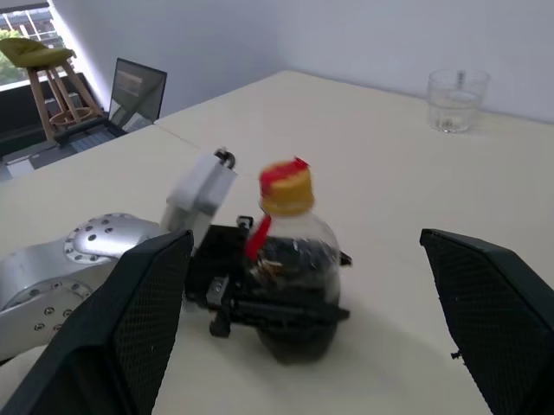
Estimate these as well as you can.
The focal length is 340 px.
### whether the bottle is farther from the viewer than the point at (327, 346)
Answer 'NOT_FOUND' if you can't see it.
no

